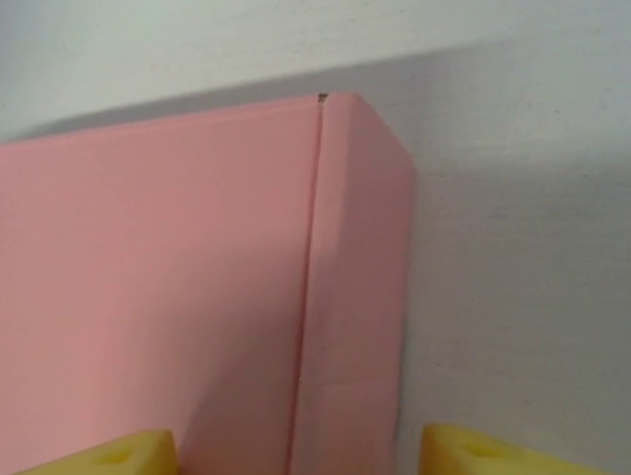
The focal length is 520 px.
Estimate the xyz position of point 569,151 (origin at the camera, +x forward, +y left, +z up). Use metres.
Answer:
(0.108, -0.052, 0.018)

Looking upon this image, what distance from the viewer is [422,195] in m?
0.122

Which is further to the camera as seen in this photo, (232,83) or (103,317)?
(232,83)

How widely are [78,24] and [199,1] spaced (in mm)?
66

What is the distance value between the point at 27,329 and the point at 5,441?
0.088ft

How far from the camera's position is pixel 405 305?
0.117 m

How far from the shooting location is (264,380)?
86 millimetres

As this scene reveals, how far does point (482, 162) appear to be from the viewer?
4.58 inches

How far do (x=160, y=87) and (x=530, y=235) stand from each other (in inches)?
4.98

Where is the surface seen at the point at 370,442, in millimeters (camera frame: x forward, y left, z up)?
(98, -11, -39)

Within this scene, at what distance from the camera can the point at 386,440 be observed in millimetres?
106

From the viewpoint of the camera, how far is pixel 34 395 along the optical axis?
11.4 centimetres

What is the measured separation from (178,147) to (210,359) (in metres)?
0.044

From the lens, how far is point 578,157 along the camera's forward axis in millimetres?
107

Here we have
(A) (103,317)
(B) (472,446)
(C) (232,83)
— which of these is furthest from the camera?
(C) (232,83)

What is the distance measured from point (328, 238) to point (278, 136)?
22 millimetres

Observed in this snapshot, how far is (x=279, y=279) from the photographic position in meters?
0.089

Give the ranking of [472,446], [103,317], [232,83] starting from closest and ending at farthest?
[472,446] → [103,317] → [232,83]

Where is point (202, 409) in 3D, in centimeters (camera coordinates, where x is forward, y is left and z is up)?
(9.0, 2.0, -3.1)

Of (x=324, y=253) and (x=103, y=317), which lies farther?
(x=103, y=317)

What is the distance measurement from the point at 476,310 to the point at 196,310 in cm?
5.9

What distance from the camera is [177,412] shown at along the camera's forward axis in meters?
0.093
